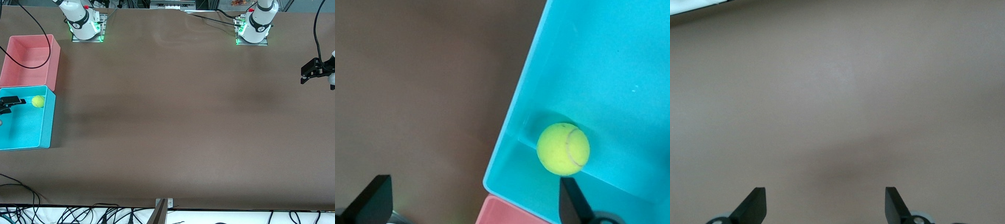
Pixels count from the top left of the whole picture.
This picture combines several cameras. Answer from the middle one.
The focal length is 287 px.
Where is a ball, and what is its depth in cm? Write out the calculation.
Pixel: (564, 148)
Opposite edges: (544, 130), (582, 168)
Size in the image = √((582 − 544)² + (168 − 130)²) = 54 px
Actual size ≈ 6.6 cm
Depth = focal length × actual size ÷ size in the image = 287 × 6.6 ÷ 54 = 35.1 cm
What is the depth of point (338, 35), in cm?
47.8
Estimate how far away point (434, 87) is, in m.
0.446
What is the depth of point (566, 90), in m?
0.366
